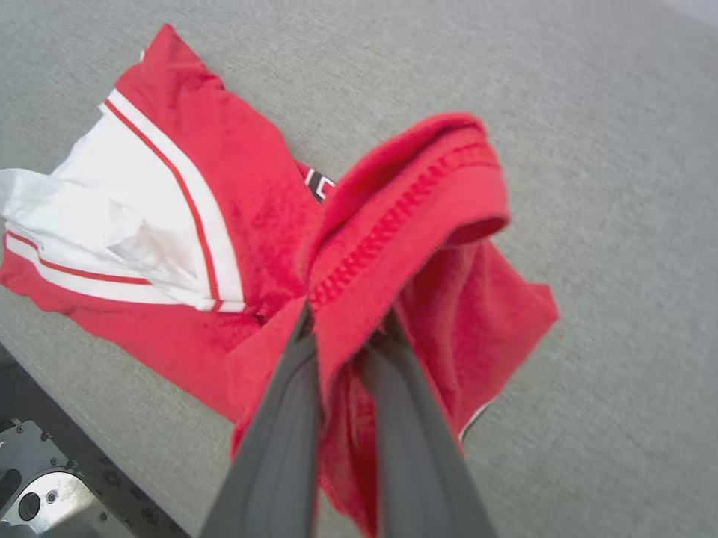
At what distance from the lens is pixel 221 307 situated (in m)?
0.183

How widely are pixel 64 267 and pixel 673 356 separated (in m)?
0.331

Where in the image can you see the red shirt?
(412, 194)

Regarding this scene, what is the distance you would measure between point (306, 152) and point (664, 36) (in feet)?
0.921

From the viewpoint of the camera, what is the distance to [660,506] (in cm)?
17.0

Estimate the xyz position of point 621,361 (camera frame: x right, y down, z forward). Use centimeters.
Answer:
(13.2, 4.7, 18.7)

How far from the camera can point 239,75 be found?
0.243 m

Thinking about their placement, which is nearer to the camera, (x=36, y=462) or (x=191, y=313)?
(x=191, y=313)

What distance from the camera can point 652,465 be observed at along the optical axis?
0.572ft

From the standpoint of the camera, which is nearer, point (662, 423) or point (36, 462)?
point (662, 423)

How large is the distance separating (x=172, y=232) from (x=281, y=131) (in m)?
0.092

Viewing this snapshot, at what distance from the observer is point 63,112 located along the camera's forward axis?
9.54 inches

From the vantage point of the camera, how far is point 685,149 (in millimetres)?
227

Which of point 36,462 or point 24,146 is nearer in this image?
point 24,146

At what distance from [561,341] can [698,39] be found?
10.46 inches

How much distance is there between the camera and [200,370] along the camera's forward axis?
0.184m

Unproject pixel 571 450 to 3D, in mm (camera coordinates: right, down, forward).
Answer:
(102, 87, 177)

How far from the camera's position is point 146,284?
19.2 cm
